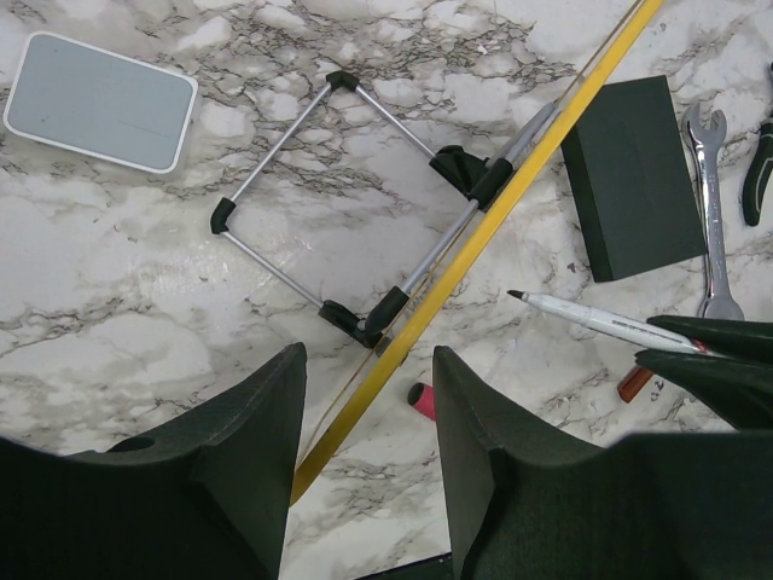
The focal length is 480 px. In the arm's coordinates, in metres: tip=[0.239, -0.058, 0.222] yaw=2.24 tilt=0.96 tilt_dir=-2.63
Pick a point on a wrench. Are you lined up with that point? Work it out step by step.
Wrench: pixel (704, 139)
Spot straight below the gripper: (369, 355)
Error right in the picture ≈ 0.350 m
Error up in the picture ≈ 0.182 m
Picture right, in the arm's axes = (cos(yaw), sin(yaw)) = (cos(2.24), sin(2.24)) = (-0.620, 0.784)
Picture up, in the arm's axes = (-sin(yaw), cos(yaw)) = (-0.784, -0.620)
Move = error right · picture right + error up · picture up = 0.350 · (-0.620, 0.784) + 0.182 · (-0.784, -0.620) = (-0.360, 0.162) m
Goal = tip + move = (0.239, -0.058) + (-0.360, 0.162) = (-0.121, 0.104) m
Length of the move = √((-0.360)² + 0.162²) = 0.395 m
Lined up (within 0.02 m)? 0.395 ≥ 0.02, so no
